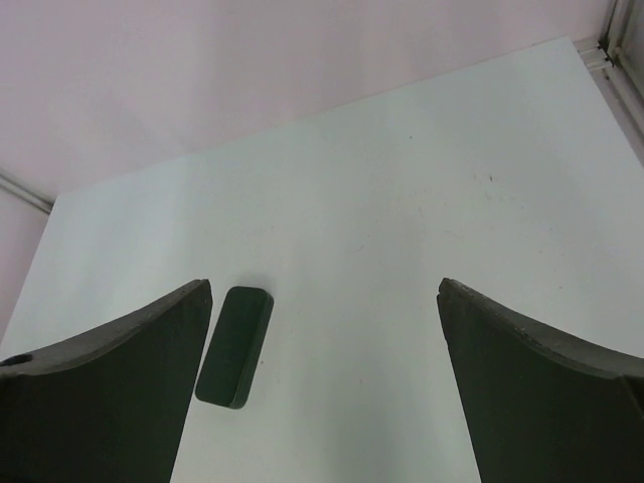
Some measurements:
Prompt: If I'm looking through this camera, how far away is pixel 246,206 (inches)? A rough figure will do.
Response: 27 in.

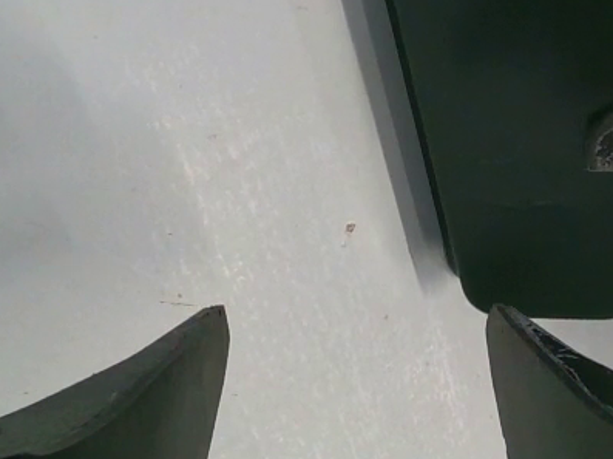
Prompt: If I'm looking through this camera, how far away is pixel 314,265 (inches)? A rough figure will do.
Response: 9 in.

